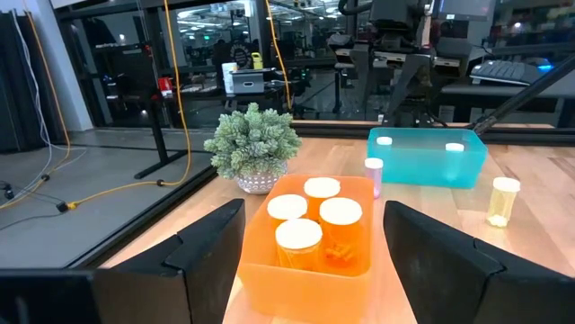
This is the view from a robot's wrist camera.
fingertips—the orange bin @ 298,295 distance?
17.3 cm
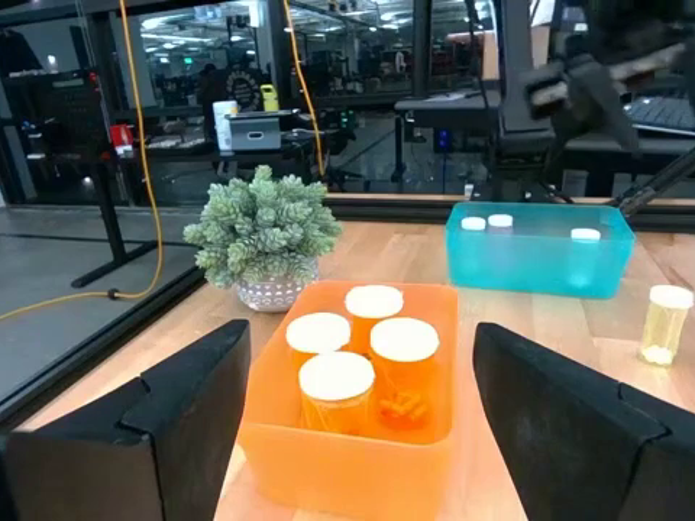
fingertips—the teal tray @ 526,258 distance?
42.5 cm
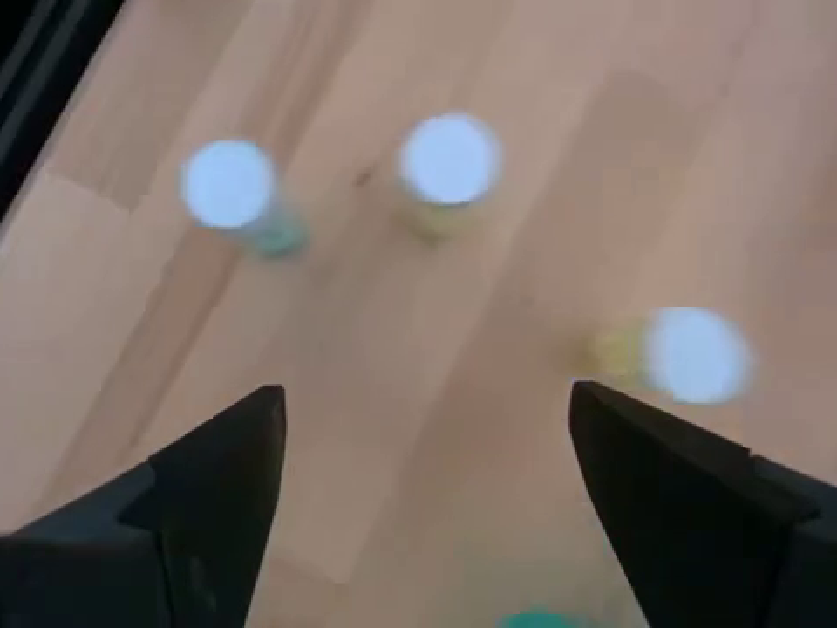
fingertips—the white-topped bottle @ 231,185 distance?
9.2 cm
